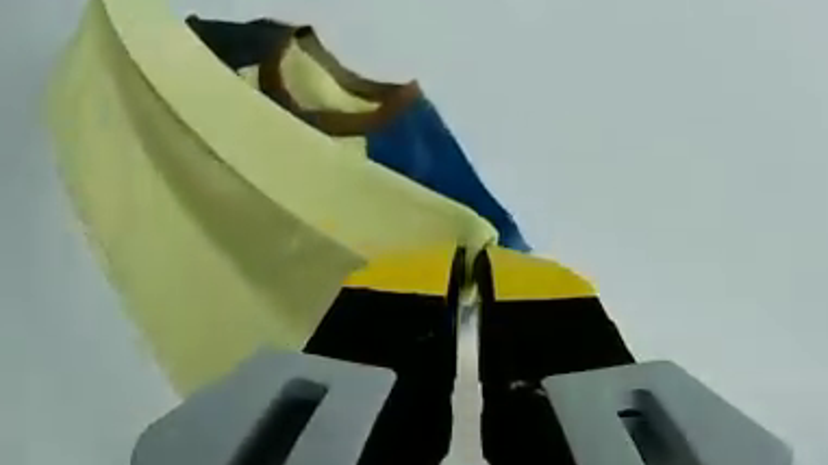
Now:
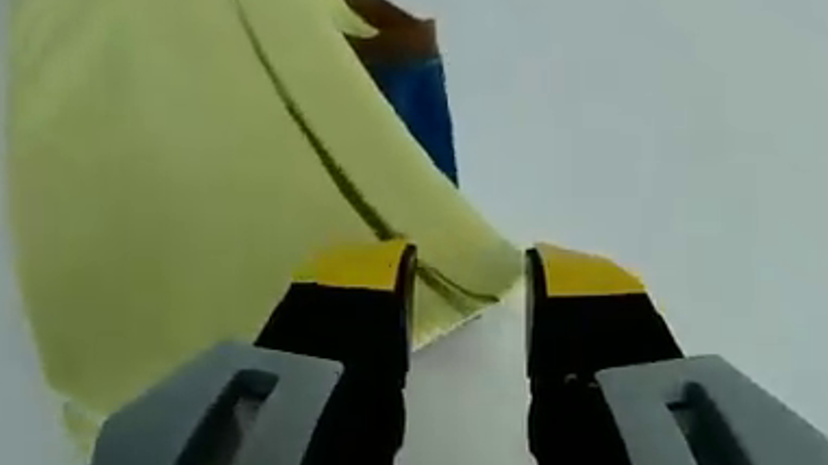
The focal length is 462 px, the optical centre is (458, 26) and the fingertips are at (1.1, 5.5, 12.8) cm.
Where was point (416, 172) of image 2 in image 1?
[422, 205]
